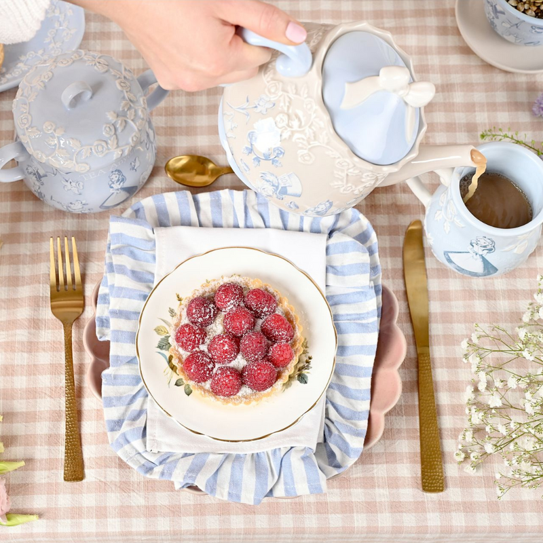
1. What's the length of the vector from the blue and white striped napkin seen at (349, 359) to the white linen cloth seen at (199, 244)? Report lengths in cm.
16.2
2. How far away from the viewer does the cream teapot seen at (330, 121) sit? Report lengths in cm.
54.1
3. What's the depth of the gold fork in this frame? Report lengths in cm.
71.0
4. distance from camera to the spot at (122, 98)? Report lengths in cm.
64.6
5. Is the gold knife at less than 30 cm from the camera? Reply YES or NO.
NO
